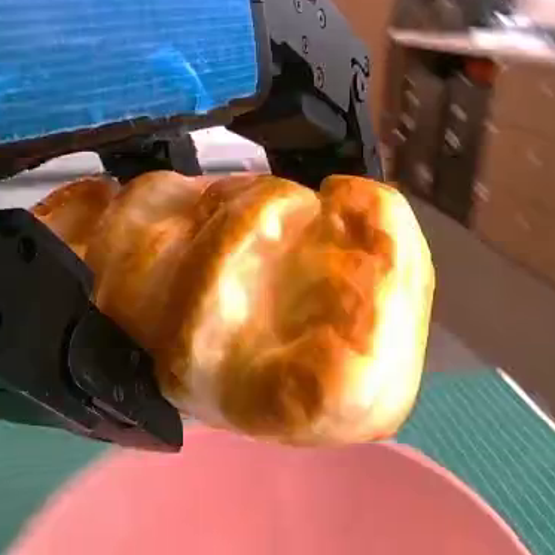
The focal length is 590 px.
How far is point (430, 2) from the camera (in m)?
3.071
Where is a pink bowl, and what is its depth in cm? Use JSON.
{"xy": [235, 499], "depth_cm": 28.4}
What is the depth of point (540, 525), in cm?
34.6
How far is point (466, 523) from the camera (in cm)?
24.8
